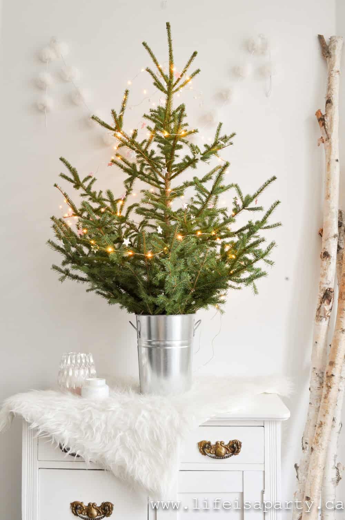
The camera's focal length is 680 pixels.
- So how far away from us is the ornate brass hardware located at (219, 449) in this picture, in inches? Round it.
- It's roughly 58 inches from the lens.
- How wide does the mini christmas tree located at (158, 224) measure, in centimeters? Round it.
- Maybe 52 centimeters.
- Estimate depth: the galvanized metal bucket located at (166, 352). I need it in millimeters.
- Roughly 1521 millimeters.
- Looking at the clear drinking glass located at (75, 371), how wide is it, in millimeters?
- Just about 88 millimeters.
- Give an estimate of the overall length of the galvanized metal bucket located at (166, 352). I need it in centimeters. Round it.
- About 18 centimeters, I think.
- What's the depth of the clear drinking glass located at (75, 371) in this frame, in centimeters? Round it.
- I'd estimate 159 centimeters.
